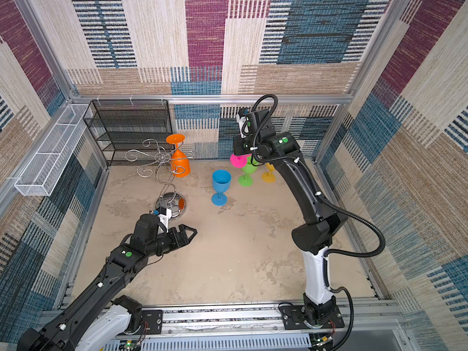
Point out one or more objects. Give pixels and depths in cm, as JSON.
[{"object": "orange plastic wine glass", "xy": [180, 165], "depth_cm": 93.6}, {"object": "aluminium front rail frame", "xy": [251, 328], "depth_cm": 73.7}, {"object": "chrome wire wine glass rack", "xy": [163, 159], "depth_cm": 79.7}, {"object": "white wire mesh basket", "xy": [42, 175], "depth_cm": 71.8}, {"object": "black wire shelf rack", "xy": [126, 132], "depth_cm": 112.2}]
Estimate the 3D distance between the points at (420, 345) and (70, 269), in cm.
126.8
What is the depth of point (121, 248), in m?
0.581
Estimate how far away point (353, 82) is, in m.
0.948
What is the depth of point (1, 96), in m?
0.631
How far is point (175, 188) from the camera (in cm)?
97.0
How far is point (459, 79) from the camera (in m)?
0.573
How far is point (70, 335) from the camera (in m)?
0.411
